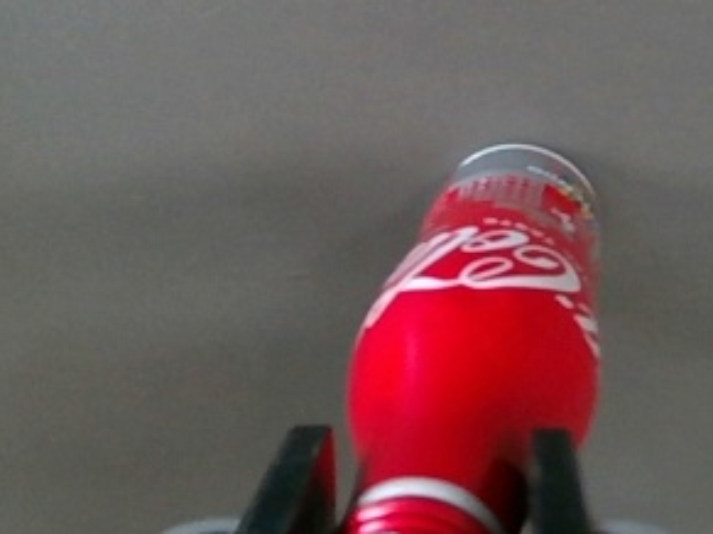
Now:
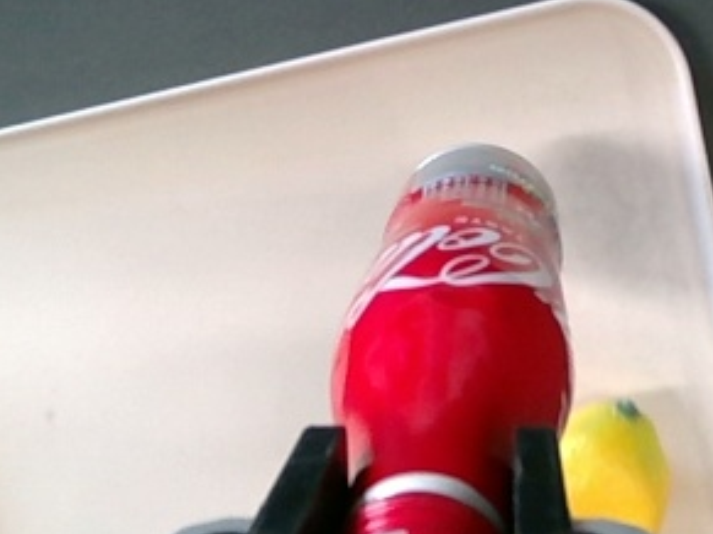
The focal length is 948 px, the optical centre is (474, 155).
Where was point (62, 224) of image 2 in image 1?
out of view
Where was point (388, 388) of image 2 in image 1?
moved
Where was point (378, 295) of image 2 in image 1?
moved
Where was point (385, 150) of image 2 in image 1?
out of view
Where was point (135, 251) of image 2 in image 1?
out of view
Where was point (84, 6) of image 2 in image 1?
out of view
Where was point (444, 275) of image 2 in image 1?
moved
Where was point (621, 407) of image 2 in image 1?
out of view
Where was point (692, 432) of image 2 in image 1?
out of view
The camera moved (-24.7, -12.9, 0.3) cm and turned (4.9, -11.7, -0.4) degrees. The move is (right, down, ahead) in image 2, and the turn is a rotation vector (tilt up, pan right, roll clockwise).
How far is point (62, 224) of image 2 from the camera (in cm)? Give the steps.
Same point in image 1: out of view, so can't triangulate
Depth ≈ 40.2 cm
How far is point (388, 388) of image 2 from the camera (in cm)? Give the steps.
Same point in image 1: it moved, so can't triangulate
Depth ≈ 15.9 cm
